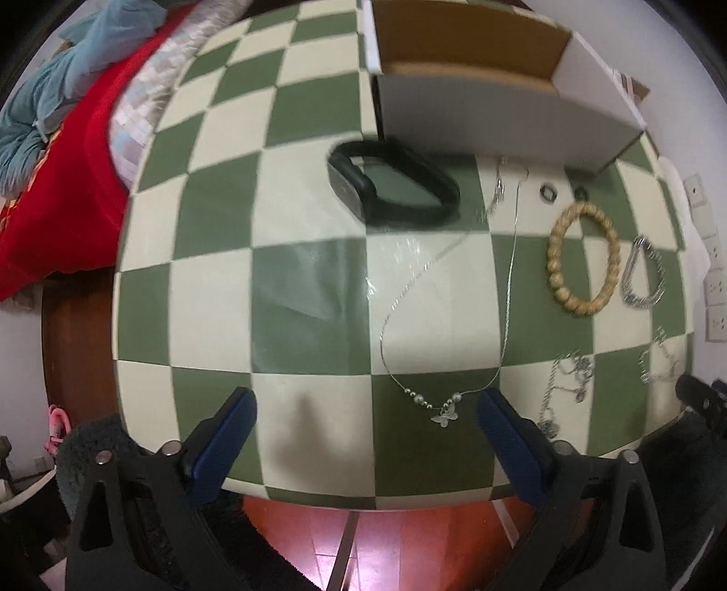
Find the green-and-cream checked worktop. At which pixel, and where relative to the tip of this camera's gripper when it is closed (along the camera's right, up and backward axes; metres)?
[218, 255], offset (-0.102, 0.072, -0.042)

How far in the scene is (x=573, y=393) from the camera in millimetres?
141

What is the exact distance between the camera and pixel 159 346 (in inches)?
6.79

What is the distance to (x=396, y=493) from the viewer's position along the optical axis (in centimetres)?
14.8

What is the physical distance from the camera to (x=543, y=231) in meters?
0.151

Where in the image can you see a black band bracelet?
[393,187]

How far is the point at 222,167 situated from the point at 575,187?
0.891 feet

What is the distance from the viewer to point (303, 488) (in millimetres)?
154

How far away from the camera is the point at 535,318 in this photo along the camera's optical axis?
148 mm

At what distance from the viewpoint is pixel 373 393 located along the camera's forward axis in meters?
0.155

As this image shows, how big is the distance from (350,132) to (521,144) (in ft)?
0.389

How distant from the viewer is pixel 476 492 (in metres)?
0.142

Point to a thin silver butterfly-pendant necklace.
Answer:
(443, 412)

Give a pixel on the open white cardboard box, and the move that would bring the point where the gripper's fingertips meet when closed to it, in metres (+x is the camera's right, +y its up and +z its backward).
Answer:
[500,114], offset (0.075, 0.143, 0.017)

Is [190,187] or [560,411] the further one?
[190,187]

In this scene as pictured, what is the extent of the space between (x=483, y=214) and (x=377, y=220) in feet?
0.219

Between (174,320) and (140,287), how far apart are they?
0.057 meters

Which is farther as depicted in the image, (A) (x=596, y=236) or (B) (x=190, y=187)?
(B) (x=190, y=187)

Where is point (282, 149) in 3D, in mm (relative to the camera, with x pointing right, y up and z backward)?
(-61, 117, -174)

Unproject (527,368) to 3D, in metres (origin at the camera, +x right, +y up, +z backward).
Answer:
(0.098, -0.037, -0.146)
